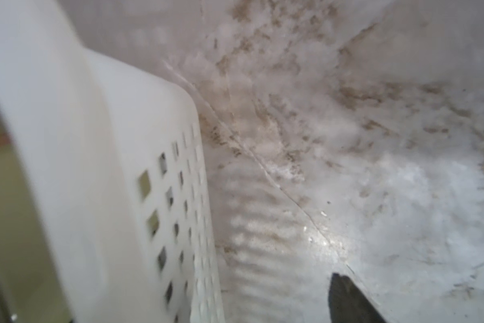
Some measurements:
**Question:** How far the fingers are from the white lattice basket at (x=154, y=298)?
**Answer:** 4.6 centimetres.

